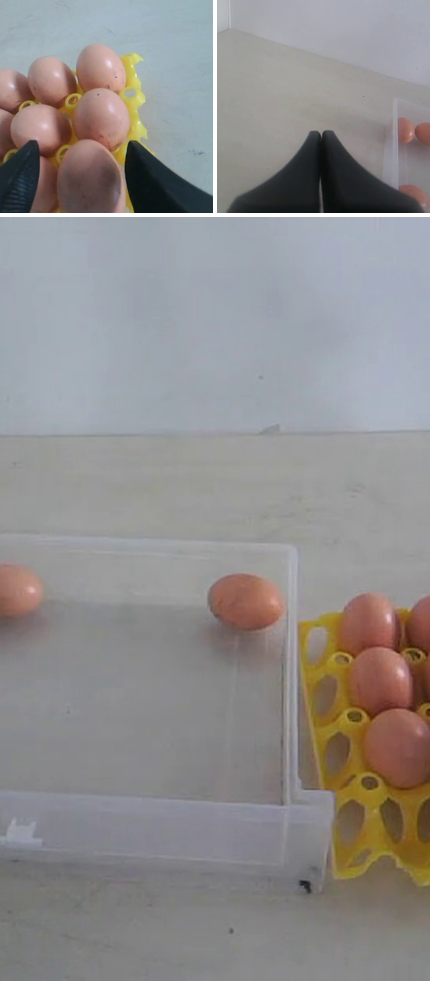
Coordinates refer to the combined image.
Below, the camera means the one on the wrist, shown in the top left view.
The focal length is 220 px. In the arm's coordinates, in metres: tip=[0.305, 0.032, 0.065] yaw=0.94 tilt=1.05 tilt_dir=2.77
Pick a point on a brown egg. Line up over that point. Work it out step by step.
Brown egg: pixel (89, 182)
Spot straight below the gripper: (87, 158)
Offset right in the image ≈ 0.000 m
Offset up in the image ≈ -0.012 m
Image right, in the arm's axes = (cos(yaw), sin(yaw)) = (cos(0.94), sin(0.94)) = (0.590, 0.808)
Image up, in the arm's axes = (-sin(yaw), cos(yaw)) = (-0.808, 0.590)
Move = offset right × image right + offset up × image up = 0.000 × (0.590, 0.808) + (-0.012) × (-0.808, 0.590) = (0.010, -0.007) m
Target = tip + move = (0.305, 0.032) + (0.010, -0.007) = (0.315, 0.025) m
Distance to move = √(0.010² + (-0.007)²) = 0.012 m
Lined up already (within 0.02 m)? 0.012 < 0.02, so yes
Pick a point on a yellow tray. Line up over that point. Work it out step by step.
Yellow tray: pixel (134, 95)
Spot straight below the gripper: (87, 158)
Offset right in the image ≈ 0.027 m
Offset up in the image ≈ 0.061 m
Image right, in the arm's axes = (cos(yaw), sin(yaw)) = (cos(0.94), sin(0.94)) = (0.590, 0.808)
Image up, in the arm's axes = (-sin(yaw), cos(yaw)) = (-0.808, 0.590)
Move = offset right × image right + offset up × image up = 0.027 × (0.590, 0.808) + 0.061 × (-0.808, 0.590) = (-0.033, 0.058) m
Target = tip + move = (0.305, 0.032) + (-0.033, 0.058) = (0.272, 0.090) m
Distance to move = √((-0.033)² + 0.058²) = 0.067 m
Lined up already (within 0.02 m)? 0.067 ≥ 0.02, so no
